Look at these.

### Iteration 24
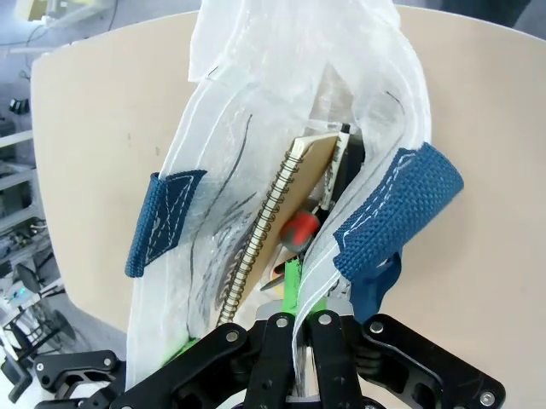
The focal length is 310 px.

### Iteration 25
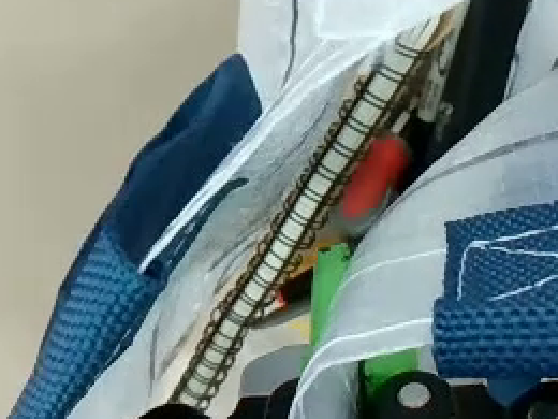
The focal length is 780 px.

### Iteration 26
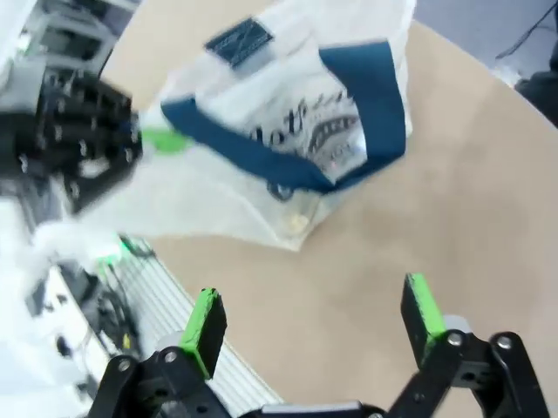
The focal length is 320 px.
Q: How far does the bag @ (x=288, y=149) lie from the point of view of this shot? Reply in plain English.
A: From the lens, the bag @ (x=288, y=149) is about 26.6 cm away.
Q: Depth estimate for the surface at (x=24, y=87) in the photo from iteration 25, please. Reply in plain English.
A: The surface at (x=24, y=87) in the photo from iteration 25 lies at roughly 40.4 cm from the camera.
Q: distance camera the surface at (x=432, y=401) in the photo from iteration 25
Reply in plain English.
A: Measured from the camera, the surface at (x=432, y=401) in the photo from iteration 25 is 10.6 cm away.
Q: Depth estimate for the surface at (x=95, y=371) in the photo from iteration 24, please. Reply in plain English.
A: From the lens, the surface at (x=95, y=371) in the photo from iteration 24 is about 15.2 cm away.
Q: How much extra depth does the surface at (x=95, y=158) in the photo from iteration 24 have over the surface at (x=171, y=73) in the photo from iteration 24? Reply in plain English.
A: Subtracting the depth of the surface at (x=171, y=73) in the photo from iteration 24 from that of the surface at (x=95, y=158) in the photo from iteration 24 gives 9.0 cm.
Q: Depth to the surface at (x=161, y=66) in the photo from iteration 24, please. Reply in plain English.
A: The surface at (x=161, y=66) in the photo from iteration 24 lies at roughly 36.1 cm from the camera.
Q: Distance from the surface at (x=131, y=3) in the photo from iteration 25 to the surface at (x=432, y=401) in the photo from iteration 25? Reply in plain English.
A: The surface at (x=131, y=3) in the photo from iteration 25 lies at a distance from the surface at (x=432, y=401) in the photo from iteration 25 of about 29.9 cm.
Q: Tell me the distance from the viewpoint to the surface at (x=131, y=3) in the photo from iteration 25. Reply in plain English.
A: Along the camera's viewing axis, the surface at (x=131, y=3) in the photo from iteration 25 is 36.1 cm out.
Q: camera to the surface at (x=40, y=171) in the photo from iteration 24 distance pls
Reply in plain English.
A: Measured from the camera, the surface at (x=40, y=171) in the photo from iteration 24 is 52.2 cm away.
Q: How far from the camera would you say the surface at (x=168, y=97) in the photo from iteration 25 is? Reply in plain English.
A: From where the picture was taken, the surface at (x=168, y=97) in the photo from iteration 25 is about 37.8 cm away.
